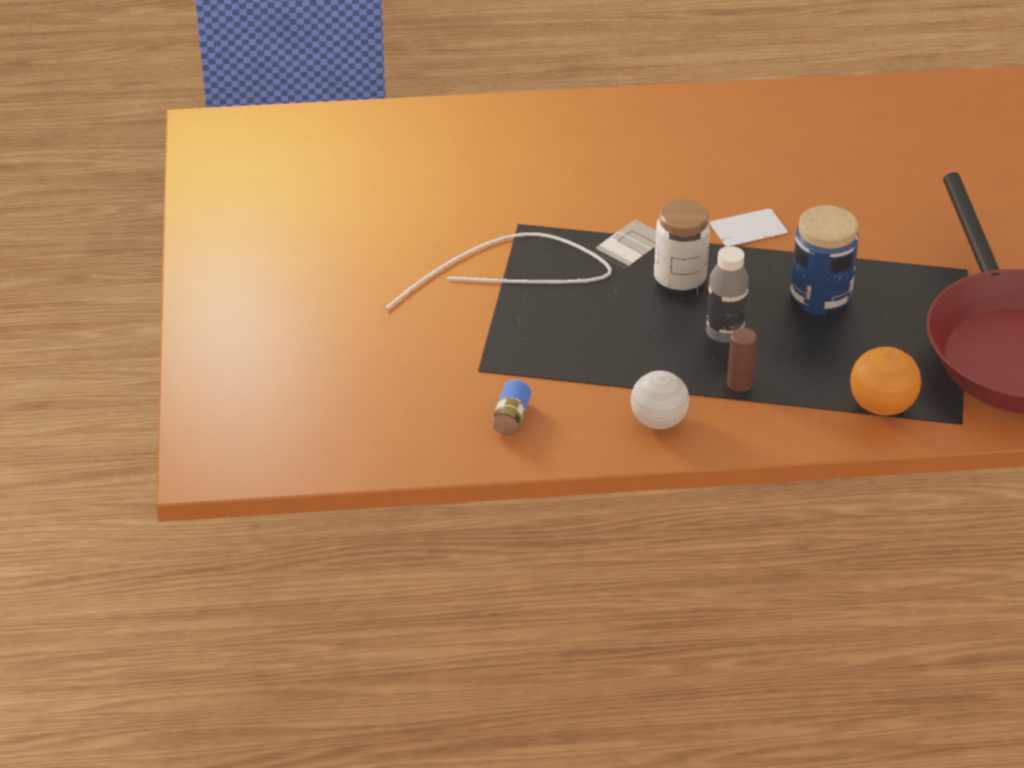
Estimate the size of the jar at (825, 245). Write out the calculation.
True span ≈ 13.1 cm
Edges: (818, 314), (830, 206)
Span in the image = √((830 - 818)² + (314 - 206)²) = 109 px
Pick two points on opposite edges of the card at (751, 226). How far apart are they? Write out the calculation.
True span ≈ 8.4 cm
Edges: (717, 234), (779, 220)
Span in the image = √((779 - 717)² + (234 - 220)²) = 64 px
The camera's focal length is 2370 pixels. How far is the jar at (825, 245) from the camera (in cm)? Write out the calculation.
Depth = focal length × true span / span in the image = 2370 × 13.1 / 109 = 284.8 cm
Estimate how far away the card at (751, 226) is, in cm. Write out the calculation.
Depth = focal length × true span / span in the image = 2370 × 8.4 / 64 = 311.1 cm
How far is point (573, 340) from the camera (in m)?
2.854
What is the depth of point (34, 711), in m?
3.552
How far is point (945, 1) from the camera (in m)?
5.058
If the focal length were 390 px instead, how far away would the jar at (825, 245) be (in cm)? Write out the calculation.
Depth = focal length × true span / span in the image = 390 × 13.1 / 109 = 46.9 cm
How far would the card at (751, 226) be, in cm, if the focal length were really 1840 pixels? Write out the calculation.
Depth = focal length × true span / span in the image = 1840 × 8.4 / 64 = 241.5 cm
